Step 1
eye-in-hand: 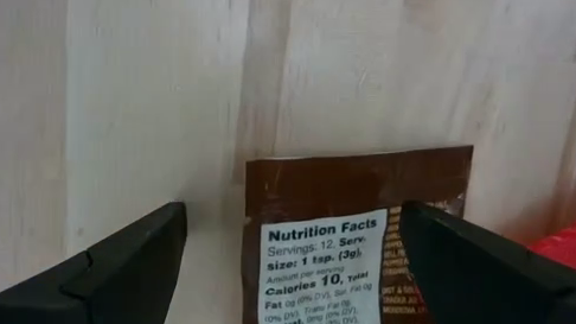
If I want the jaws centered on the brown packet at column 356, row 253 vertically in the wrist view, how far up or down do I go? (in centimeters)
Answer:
Moving 0.8 cm down aligns it.
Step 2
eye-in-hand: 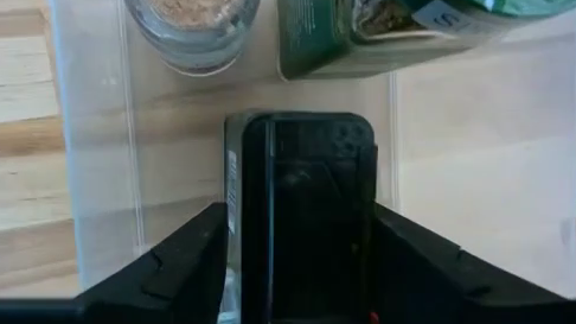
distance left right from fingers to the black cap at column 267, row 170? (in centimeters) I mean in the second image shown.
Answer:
It's 0.8 cm to the left.
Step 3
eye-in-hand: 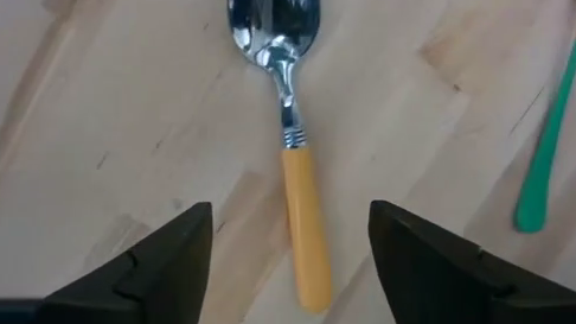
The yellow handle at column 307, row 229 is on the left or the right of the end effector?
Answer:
Going by the photo, right.
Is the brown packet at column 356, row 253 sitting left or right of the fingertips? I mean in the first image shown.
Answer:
Right, judging by the image.
